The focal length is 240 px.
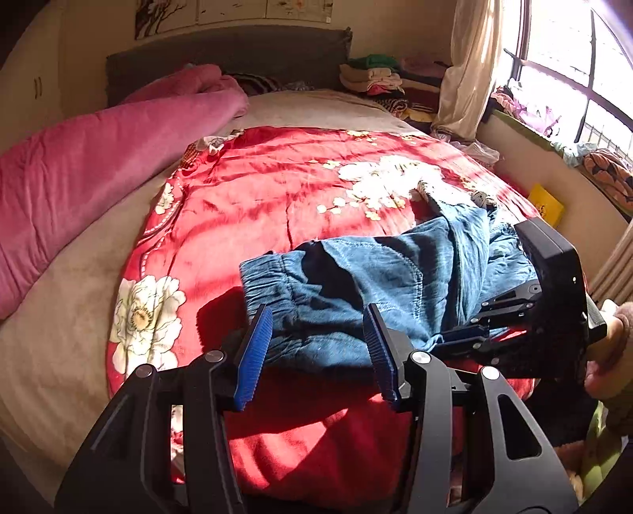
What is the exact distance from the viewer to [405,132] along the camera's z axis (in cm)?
86.4

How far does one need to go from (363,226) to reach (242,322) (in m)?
0.206

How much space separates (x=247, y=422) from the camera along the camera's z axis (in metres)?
0.152

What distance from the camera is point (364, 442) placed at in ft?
0.493

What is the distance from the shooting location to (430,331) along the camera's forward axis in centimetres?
21.8

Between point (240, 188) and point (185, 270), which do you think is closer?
point (185, 270)

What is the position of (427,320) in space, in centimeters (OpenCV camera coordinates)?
(11.4, 7.0, 22.4)

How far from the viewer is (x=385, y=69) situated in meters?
1.425

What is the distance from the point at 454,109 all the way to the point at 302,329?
1.997m

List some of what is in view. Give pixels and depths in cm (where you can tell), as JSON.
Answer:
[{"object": "red floral bedspread", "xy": [253, 198], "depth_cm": 36.3}, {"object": "yellow box", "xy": [546, 200]}, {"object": "pink duvet", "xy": [99, 158]}, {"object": "window ledge", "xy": [554, 138]}]

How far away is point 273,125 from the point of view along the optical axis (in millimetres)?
745

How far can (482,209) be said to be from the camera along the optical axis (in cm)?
36.1

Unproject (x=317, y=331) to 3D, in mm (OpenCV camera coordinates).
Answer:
(2, 60, 178)

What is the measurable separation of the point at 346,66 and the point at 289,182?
192.6 cm

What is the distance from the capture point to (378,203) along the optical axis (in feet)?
1.243

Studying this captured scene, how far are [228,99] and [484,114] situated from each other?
6.421ft

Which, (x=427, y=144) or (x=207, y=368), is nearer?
(x=207, y=368)

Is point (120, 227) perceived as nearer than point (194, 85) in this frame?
Yes
